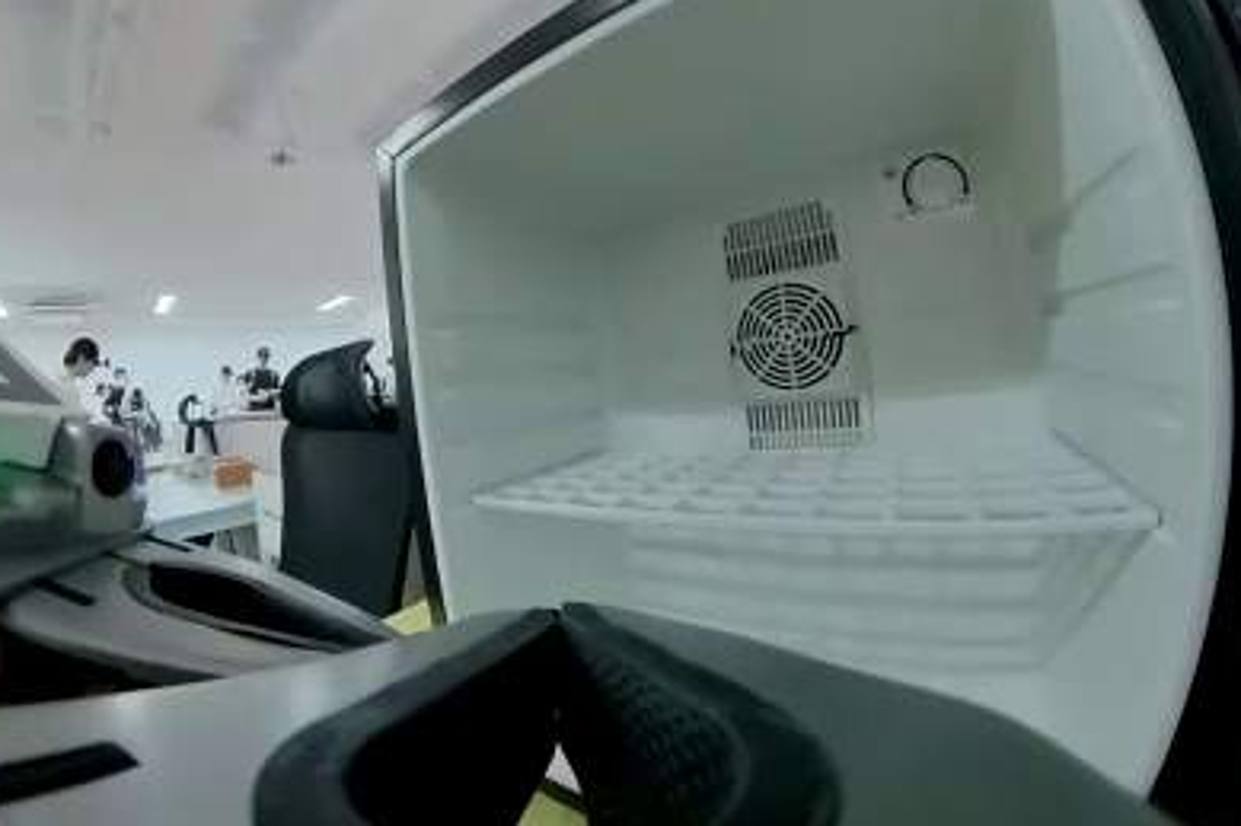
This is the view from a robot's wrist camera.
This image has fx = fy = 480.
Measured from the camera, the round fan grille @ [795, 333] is 34.3 cm away.
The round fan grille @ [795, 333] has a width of 8.3 cm.
